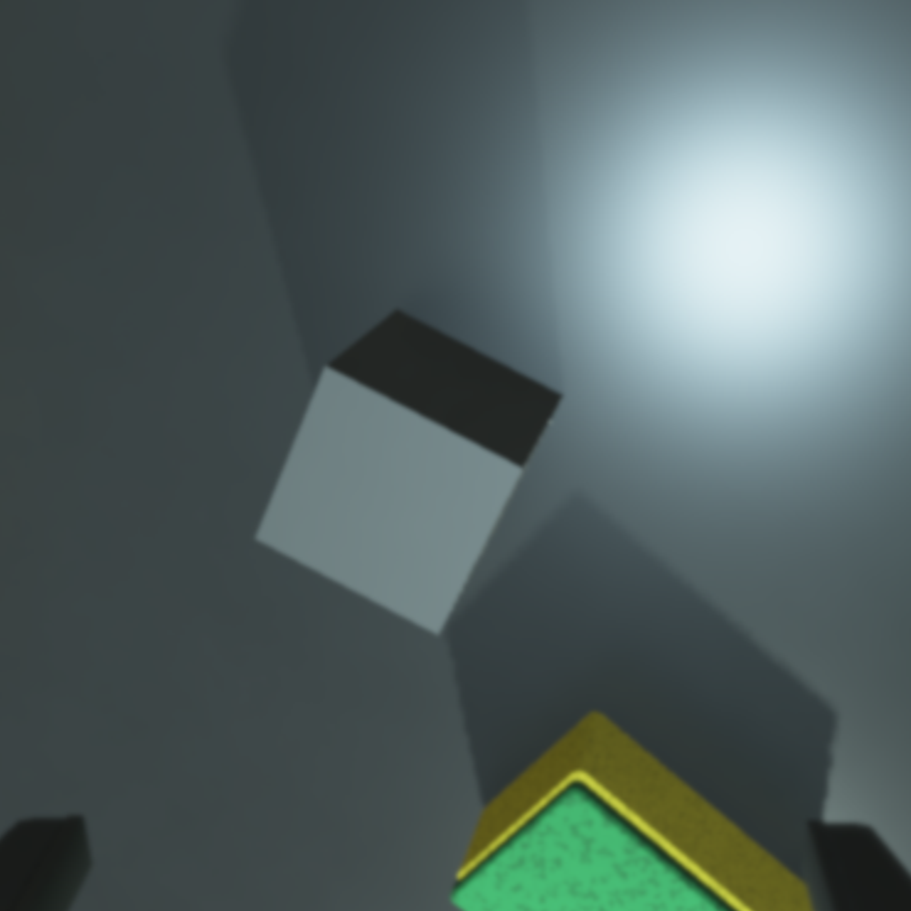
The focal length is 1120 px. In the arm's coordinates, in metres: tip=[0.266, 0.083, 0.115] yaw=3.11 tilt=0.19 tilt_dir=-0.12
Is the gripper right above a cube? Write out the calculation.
Cube: pixel (407, 466)
Spot straight below the gripper: (660, 308)
Gap right in the image ≈ -0.052 m
Gap up in the image ≈ -0.028 m
Image right, in the arm's axes = (cos(yaw), sin(yaw)) = (cos(3.11), sin(3.11)) = (-1.000, 0.032)
Image up, in the arm's axes = (-sin(yaw), cos(yaw)) = (-0.032, -1.000)
Move = gap right × image right + gap up × image up = -0.052 × (-1.000, 0.032) + (-0.028) × (-0.032, -1.000) = (0.053, 0.026) m
Goal = tip + move = (0.266, 0.083) + (0.053, 0.026) = (0.319, 0.109) m
Length of the move = √(0.053² + 0.026²) = 0.059 m
Lined up (within 0.02 m)? 0.059 ≥ 0.02, so no
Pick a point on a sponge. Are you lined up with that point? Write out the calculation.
Sponge: pixel (631, 877)
Spot straight below the gripper: (660, 308)
Gap right in the image ≈ 0.002 m
Gap up in the image ≈ -0.148 m
Image right, in the arm's axes = (cos(yaw), sin(yaw)) = (cos(3.11), sin(3.11)) = (-1.000, 0.032)
Image up, in the arm's axes = (-sin(yaw), cos(yaw)) = (-0.032, -1.000)
Move = gap right × image right + gap up × image up = 0.002 × (-1.000, 0.032) + (-0.148) × (-0.032, -1.000) = (0.003, 0.148) m
Goal = tip + move = (0.266, 0.083) + (0.003, 0.148) = (0.269, 0.231) m
Length of the move = √(0.003² + 0.148²) = 0.148 m
Lined up (within 0.02 m)? 0.148 ≥ 0.02, so no
